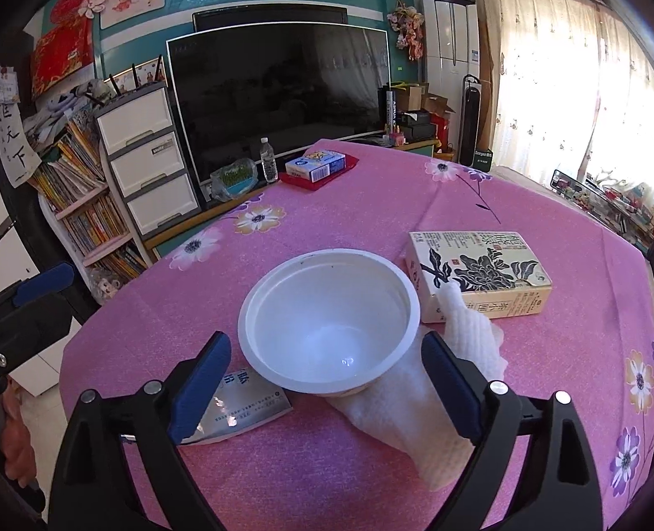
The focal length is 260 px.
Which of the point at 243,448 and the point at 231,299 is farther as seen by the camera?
the point at 231,299

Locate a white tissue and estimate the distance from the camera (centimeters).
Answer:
(416,406), 10.3 centimeters

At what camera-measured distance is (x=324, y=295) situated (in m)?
0.166

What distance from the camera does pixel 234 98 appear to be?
1.064m

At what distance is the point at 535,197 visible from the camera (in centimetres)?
26.1

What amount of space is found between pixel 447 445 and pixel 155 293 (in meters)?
0.265

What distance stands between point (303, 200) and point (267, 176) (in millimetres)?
1004

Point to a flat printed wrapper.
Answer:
(240, 406)

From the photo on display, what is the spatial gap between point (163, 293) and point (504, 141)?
9.341ft

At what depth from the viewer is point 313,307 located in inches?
6.58

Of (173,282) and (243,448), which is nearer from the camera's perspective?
(243,448)

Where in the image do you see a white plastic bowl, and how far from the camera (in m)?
(328,323), 0.168 m

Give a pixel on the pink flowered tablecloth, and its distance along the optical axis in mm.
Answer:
[370, 210], 290 mm

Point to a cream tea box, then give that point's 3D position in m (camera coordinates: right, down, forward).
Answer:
(478,273), at (0.109, 0.005, 0.162)

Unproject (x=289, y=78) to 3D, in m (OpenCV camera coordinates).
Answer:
(-0.214, -1.070, 1.172)

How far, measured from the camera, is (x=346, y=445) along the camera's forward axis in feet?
0.386

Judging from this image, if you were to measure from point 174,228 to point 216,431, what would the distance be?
3.628 feet

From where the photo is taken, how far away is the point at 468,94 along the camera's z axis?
151.1cm

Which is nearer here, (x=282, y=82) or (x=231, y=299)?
(x=231, y=299)

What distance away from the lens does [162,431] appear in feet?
0.156

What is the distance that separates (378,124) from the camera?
169.5 cm

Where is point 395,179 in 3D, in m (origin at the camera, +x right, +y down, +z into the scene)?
(0.096, -0.121, 0.340)
